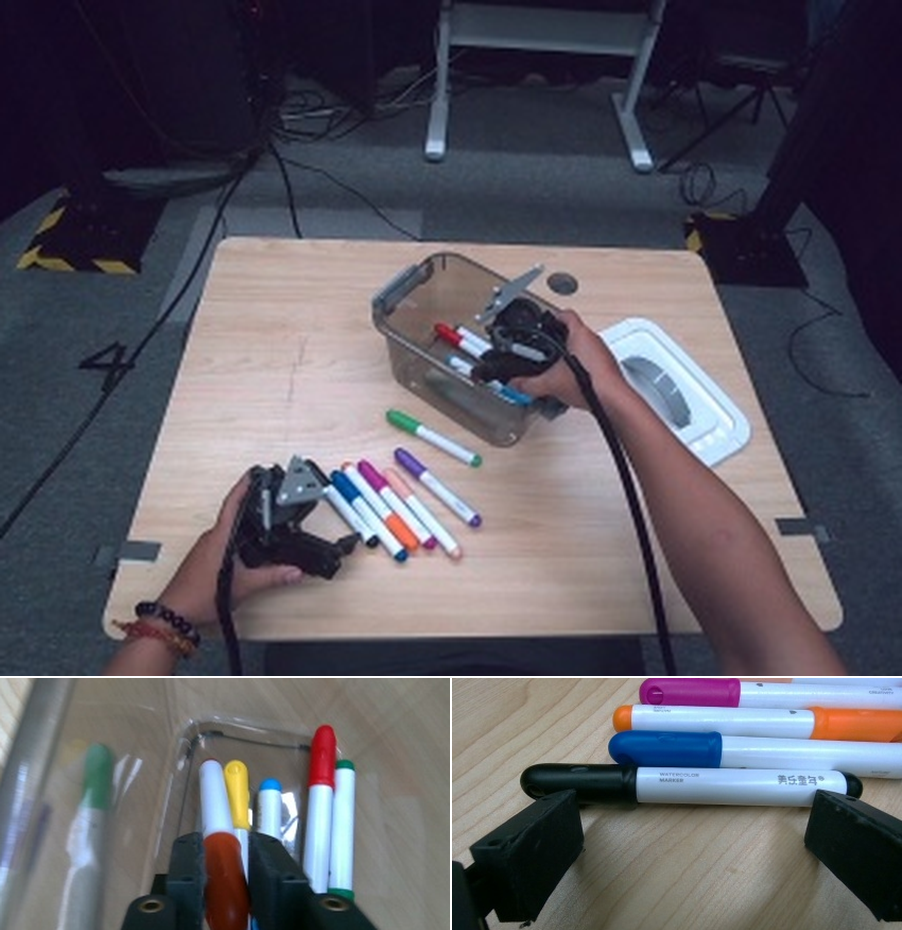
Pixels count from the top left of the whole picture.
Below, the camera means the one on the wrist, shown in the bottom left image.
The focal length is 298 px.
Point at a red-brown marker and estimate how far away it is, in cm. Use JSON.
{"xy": [224, 870], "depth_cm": 9.7}
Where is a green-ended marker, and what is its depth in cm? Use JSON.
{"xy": [342, 830], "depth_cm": 18.6}
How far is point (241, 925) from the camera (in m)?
0.092
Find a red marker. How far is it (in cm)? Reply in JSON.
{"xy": [322, 795], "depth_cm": 18.8}
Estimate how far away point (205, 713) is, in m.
0.219
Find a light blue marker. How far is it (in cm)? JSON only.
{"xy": [267, 806], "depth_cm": 18.8}
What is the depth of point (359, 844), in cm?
20.2
